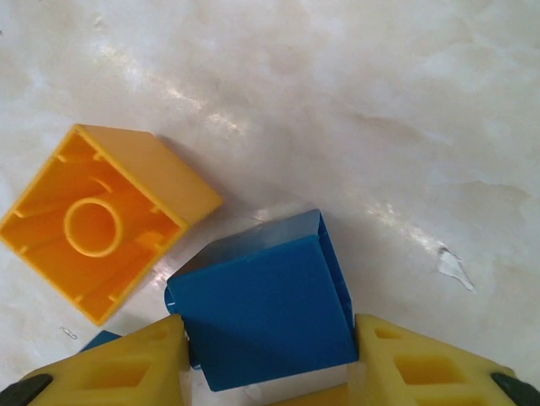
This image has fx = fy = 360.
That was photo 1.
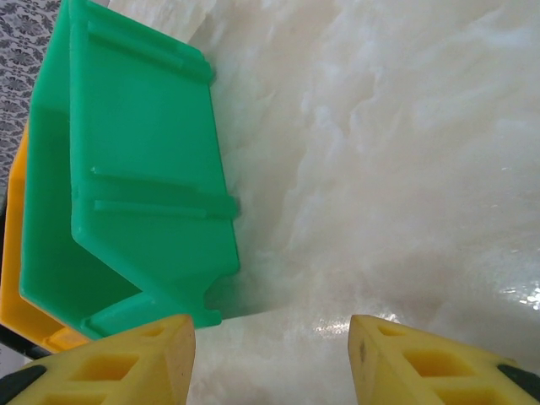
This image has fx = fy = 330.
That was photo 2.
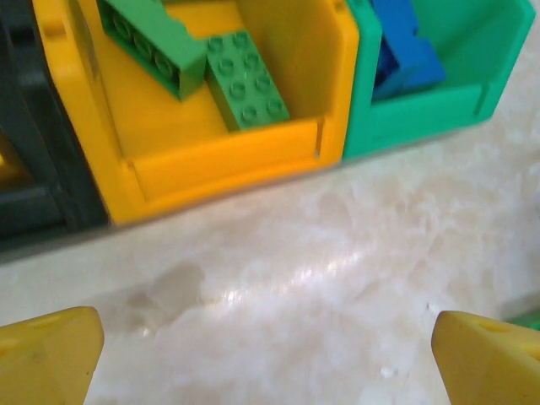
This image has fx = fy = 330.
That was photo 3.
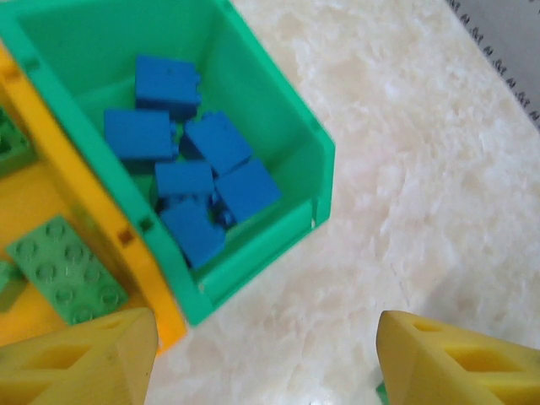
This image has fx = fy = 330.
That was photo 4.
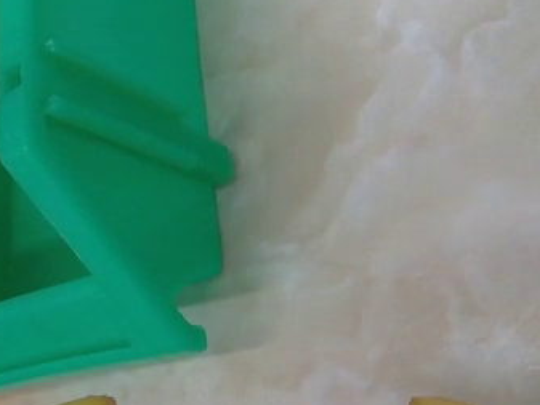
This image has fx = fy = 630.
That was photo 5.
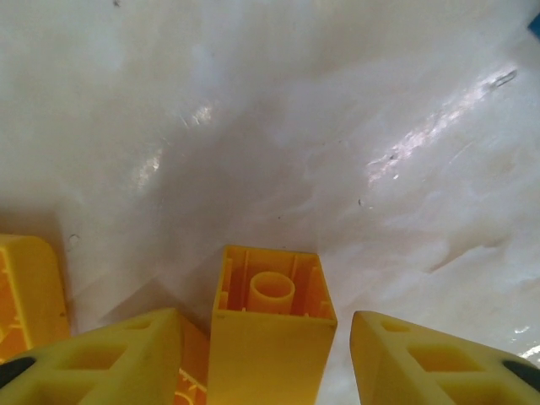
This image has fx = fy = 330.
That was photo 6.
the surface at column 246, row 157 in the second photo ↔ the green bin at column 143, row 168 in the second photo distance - 5.4 centimeters.
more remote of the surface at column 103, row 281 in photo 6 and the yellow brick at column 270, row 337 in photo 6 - The surface at column 103, row 281 in photo 6.
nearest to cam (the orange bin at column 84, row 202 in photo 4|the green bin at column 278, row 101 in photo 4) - The orange bin.
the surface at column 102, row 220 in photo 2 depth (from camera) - 12.3 centimeters.
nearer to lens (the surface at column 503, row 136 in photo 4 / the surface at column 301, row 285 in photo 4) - The surface at column 301, row 285 in photo 4.
